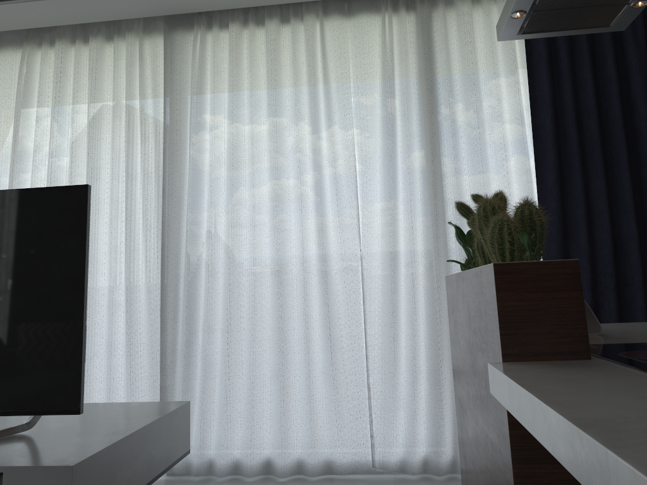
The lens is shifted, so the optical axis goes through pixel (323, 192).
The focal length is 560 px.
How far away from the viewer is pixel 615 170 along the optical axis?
9.40 ft

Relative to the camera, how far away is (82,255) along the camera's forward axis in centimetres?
175

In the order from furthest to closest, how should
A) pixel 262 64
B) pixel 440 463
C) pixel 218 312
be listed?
pixel 262 64, pixel 218 312, pixel 440 463

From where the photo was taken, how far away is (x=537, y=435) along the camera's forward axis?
0.78 meters

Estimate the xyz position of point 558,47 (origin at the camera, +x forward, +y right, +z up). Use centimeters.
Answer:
(299, 126, 78)

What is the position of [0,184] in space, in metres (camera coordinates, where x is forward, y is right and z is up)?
(3.32, -1.92, 0.05)

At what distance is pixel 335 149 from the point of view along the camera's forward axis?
3.08m

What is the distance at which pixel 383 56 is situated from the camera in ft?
10.2

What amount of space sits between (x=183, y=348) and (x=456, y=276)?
1.71m

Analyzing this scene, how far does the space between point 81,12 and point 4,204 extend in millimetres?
1782

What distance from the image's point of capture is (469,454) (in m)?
1.77

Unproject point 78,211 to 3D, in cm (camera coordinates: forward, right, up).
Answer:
(178, -78, -6)

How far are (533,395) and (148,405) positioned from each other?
183 centimetres

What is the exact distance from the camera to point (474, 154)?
298cm

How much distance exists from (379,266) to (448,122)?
2.83 feet

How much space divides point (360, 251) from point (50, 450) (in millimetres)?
1739

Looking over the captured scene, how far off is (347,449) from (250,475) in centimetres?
51

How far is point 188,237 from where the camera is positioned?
9.97 ft

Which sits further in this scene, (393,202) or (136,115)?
(136,115)

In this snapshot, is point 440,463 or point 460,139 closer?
point 440,463

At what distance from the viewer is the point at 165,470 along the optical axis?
201cm

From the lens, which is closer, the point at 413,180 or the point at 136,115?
the point at 413,180

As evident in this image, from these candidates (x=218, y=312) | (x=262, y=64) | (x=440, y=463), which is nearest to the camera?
(x=440, y=463)
